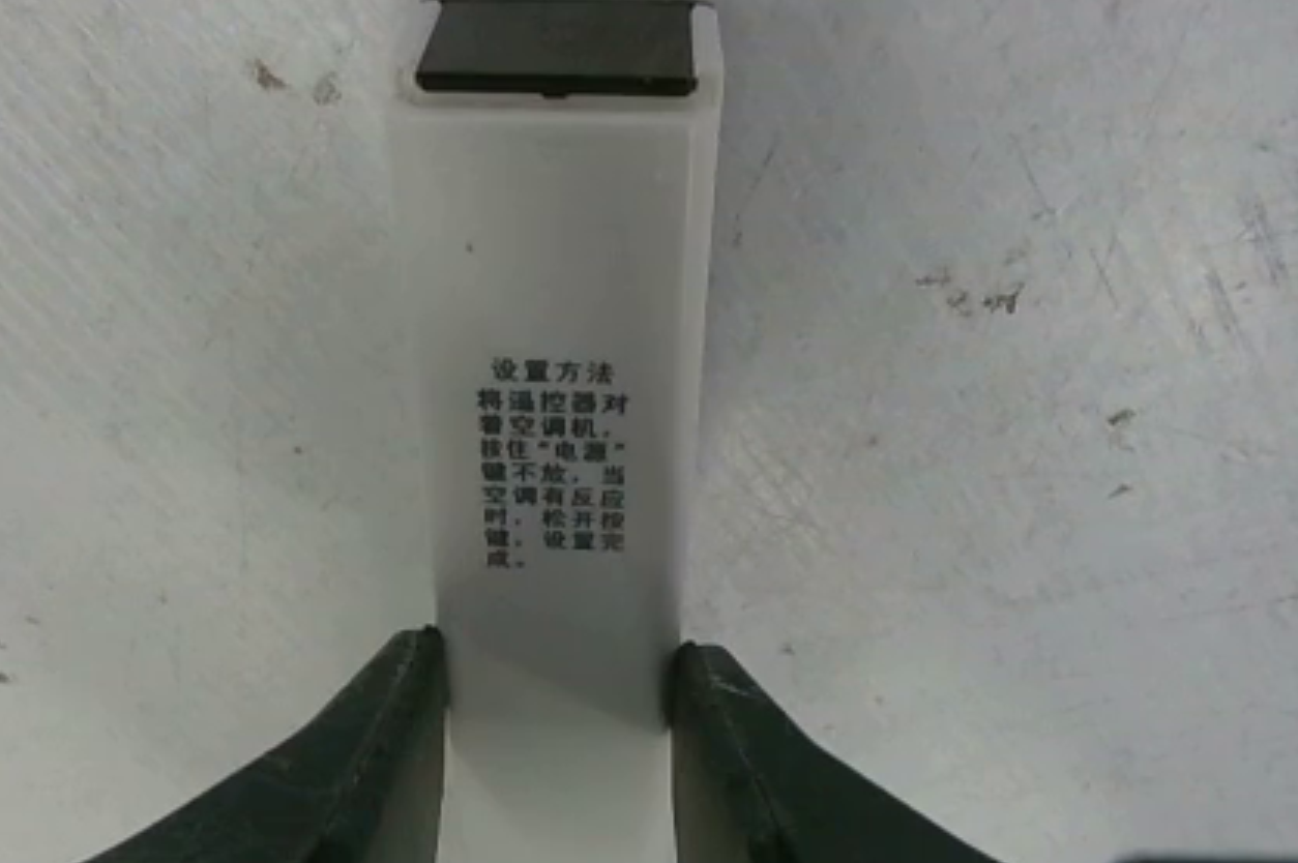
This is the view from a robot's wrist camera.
Q1. Estimate the distance between the camera and the small label. [inches]
A1. 4.8 inches.

Q2. What's the minimum gripper opening that fits around the small label? [inches]
A2. 0.6 inches.

